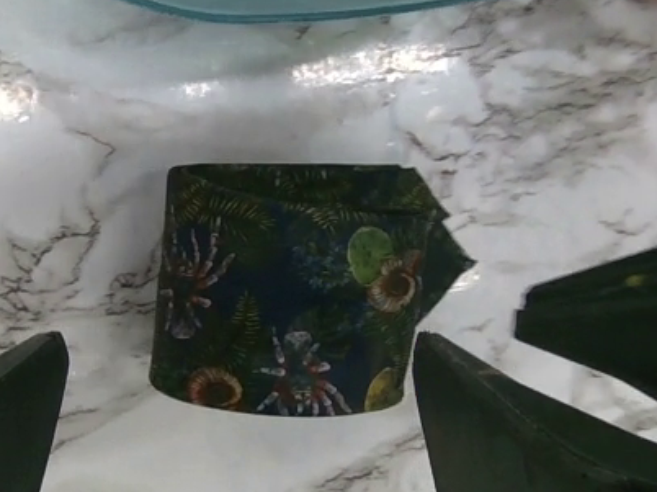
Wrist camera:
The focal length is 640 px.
- Of the spot at [479, 291] and the spot at [80, 339], which one is farther from the camera?
- the spot at [479, 291]
- Camera distance of the spot at [105, 412]? Measure in inches.
- 9.1 inches
- Distance to the spot at [486, 25] exceeds distance to the spot at [85, 437] by how much? Measure in inches.
- 1.8 inches
